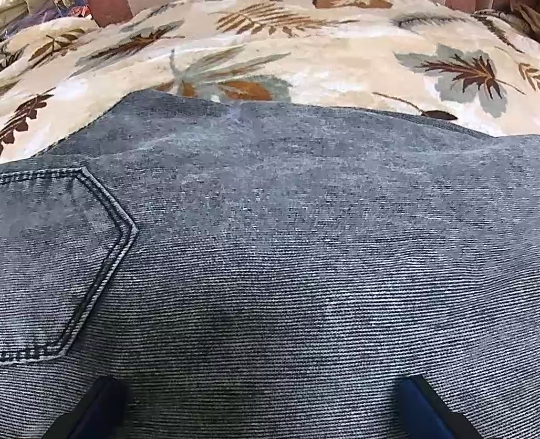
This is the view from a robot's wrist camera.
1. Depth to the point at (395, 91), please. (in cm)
About 22.7 centimetres from the camera.
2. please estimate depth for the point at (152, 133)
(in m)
That's 0.173 metres.
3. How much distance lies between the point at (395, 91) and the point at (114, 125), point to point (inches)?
Straight line: 8.0 inches.
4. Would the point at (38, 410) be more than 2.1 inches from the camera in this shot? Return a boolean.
True
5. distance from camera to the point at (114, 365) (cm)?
Close to 9.3 centimetres.
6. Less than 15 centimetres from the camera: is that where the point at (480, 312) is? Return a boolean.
True
